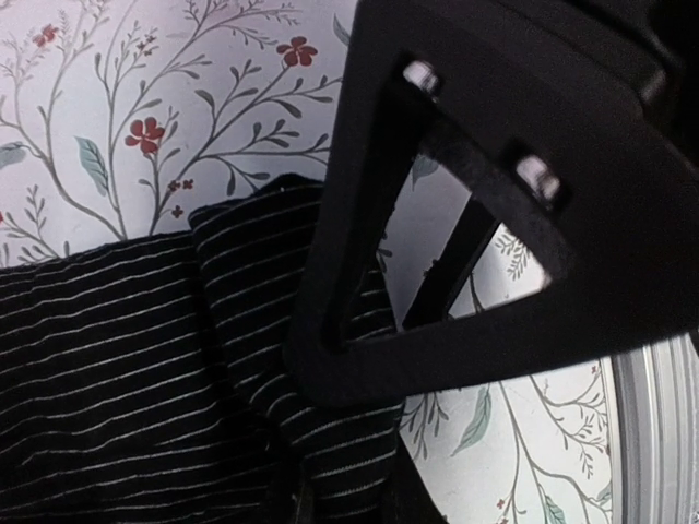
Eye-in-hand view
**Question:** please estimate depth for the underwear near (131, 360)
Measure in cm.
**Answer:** 9.3cm

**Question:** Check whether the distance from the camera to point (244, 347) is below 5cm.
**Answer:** no

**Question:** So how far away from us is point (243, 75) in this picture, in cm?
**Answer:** 13.4cm

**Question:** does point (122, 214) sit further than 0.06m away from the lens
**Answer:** yes

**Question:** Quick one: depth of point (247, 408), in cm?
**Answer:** 10.0cm

